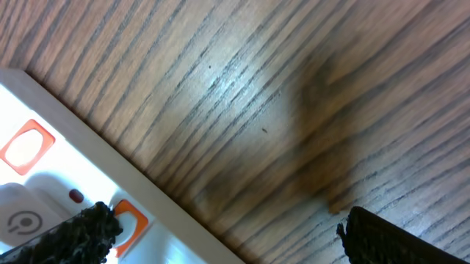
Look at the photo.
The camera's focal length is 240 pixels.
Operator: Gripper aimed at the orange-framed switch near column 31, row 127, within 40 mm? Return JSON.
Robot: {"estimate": false}
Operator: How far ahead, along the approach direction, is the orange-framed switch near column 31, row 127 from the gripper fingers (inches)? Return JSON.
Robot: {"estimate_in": 0.8}
